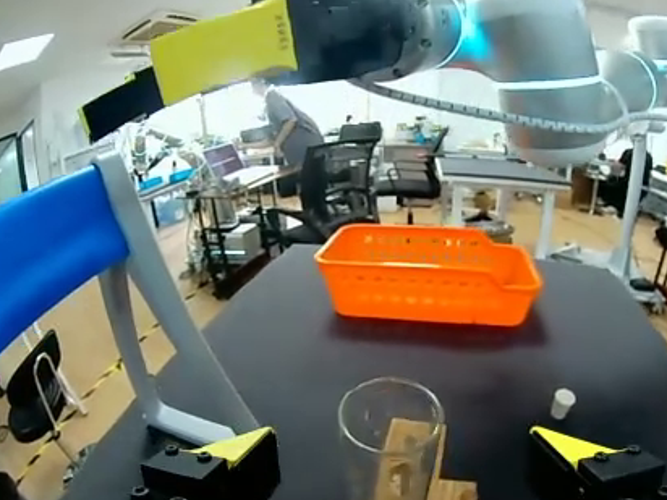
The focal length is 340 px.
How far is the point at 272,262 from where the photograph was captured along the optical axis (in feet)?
2.263

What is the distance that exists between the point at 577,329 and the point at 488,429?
0.762 feet

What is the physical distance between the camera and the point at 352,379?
355mm

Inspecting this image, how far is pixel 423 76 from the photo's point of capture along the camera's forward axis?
14.681 ft

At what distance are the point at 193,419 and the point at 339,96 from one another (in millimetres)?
5295

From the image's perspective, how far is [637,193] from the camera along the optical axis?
1.596 meters

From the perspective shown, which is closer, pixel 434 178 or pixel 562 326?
pixel 562 326

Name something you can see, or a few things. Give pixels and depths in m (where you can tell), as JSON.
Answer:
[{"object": "small white stopper", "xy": [562, 403], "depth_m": 0.242}, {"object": "orange basket", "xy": [431, 272], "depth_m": 0.394}, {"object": "clear glass test tube", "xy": [387, 487]}]

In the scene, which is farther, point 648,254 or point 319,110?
point 319,110

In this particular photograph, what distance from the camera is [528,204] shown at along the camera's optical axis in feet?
12.479

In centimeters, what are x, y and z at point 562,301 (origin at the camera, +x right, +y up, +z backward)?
(35.0, -7.0, -44.1)

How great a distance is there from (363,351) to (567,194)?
15.652 ft

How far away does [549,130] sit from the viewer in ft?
0.746

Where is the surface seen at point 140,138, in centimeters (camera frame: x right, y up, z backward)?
(-152.9, 91.4, -228.0)

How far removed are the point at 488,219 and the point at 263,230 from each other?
1783 mm

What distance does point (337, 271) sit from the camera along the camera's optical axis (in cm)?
43.7

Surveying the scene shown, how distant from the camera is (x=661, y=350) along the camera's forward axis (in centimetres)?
29.4

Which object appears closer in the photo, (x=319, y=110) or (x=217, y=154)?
(x=217, y=154)
